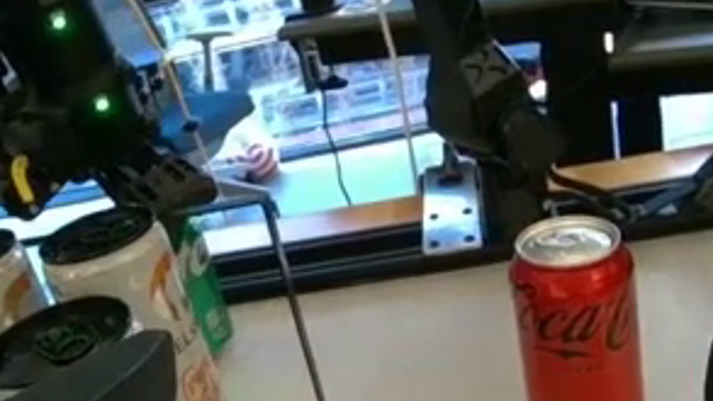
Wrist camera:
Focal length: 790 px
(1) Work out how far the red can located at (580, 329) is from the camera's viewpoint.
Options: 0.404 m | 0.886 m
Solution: 0.404 m
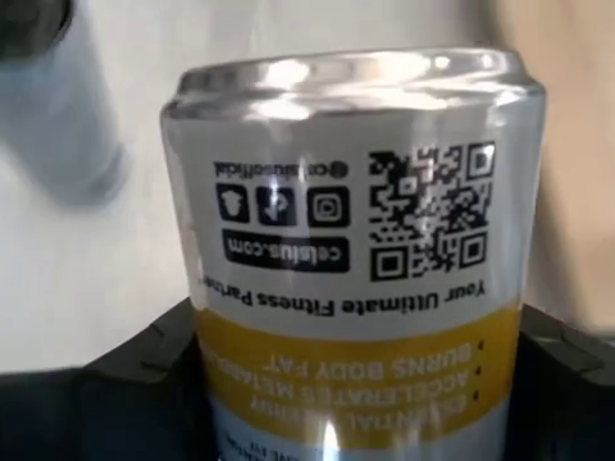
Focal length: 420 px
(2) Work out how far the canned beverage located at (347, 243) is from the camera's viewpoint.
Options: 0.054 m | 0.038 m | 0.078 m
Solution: 0.054 m
